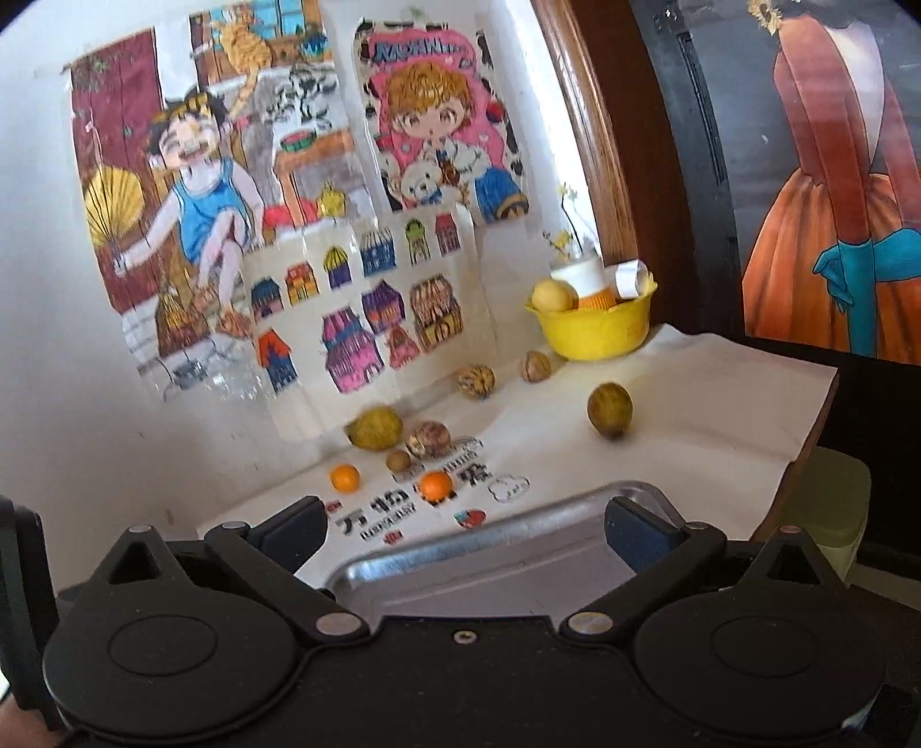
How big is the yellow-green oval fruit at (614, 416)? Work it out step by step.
Actual size ~ 6.1 cm
Edges: (598, 385), (623, 434)
Apparent size = sqrt((623 - 598)**2 + (434 - 385)**2) = 55 px
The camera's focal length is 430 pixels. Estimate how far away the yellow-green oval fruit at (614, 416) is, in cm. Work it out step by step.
Depth = focal length * actual size / apparent size = 430 * 6.1 / 55 = 47.7 cm
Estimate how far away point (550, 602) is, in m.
0.292
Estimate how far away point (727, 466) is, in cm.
35.3
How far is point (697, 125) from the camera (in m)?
0.613
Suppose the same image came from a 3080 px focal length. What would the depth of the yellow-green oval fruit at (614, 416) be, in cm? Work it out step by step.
Depth = focal length * actual size / apparent size = 3080 * 6.1 / 55 = 341.6 cm
